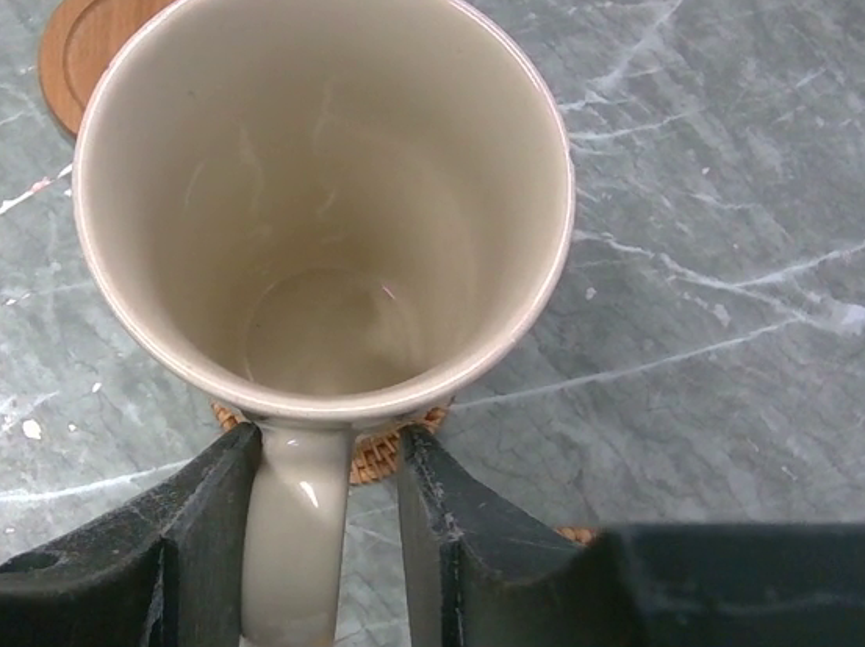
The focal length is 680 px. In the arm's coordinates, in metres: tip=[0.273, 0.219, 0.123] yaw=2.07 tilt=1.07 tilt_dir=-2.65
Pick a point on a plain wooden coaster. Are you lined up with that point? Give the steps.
Plain wooden coaster: at (69, 57)
Where the gripper would land if lowered vertically: (330, 439)
Error right in the image ≈ -0.113 m
Error up in the image ≈ 0.165 m
Image right, in the arm's axes = (cos(yaw), sin(yaw)) = (cos(2.07), sin(2.07)) = (-0.479, 0.878)
Image up, in the arm's axes = (-sin(yaw), cos(yaw)) = (-0.878, -0.479)
Move = error right · image right + error up · image up = -0.113 · (-0.479, 0.878) + 0.165 · (-0.878, -0.479) = (-0.091, -0.178) m
Goal = tip + move = (0.273, 0.219) + (-0.091, -0.178) = (0.182, 0.041) m
Length of the move = √((-0.091)² + (-0.178)²) = 0.200 m
Lined up (within 0.02 m)? 0.200 ≥ 0.02, so no
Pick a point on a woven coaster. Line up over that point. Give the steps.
Woven coaster: at (369, 471)
Where the gripper would land if lowered vertically: (330, 439)
Error right in the image ≈ 0.012 m
Error up in the image ≈ -0.003 m
Image right, in the arm's axes = (cos(yaw), sin(yaw)) = (cos(2.07), sin(2.07)) = (-0.479, 0.878)
Image up, in the arm's axes = (-sin(yaw), cos(yaw)) = (-0.878, -0.479)
Move = error right · image right + error up · image up = 0.012 · (-0.479, 0.878) + (-0.003) · (-0.878, -0.479) = (-0.003, 0.012) m
Goal = tip + move = (0.273, 0.219) + (-0.003, 0.012) = (0.270, 0.231) m
Length of the move = √((-0.003)² + 0.012²) = 0.012 m
Lined up to begin with (within 0.02 m)? 0.012 < 0.02, so yes
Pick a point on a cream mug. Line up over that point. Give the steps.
Cream mug: at (323, 177)
Where the gripper would land if lowered vertically: (330, 439)
Error right in the image ≈ -0.003 m
Error up in the image ≈ 0.069 m
Image right, in the arm's axes = (cos(yaw), sin(yaw)) = (cos(2.07), sin(2.07)) = (-0.479, 0.878)
Image up, in the arm's axes = (-sin(yaw), cos(yaw)) = (-0.878, -0.479)
Move = error right · image right + error up · image up = -0.003 · (-0.479, 0.878) + 0.069 · (-0.878, -0.479) = (-0.059, -0.036) m
Goal = tip + move = (0.273, 0.219) + (-0.059, -0.036) = (0.214, 0.183) m
Length of the move = √((-0.059)² + (-0.036)²) = 0.069 m
Lined up to begin with (within 0.02 m)? 0.069 ≥ 0.02, so no
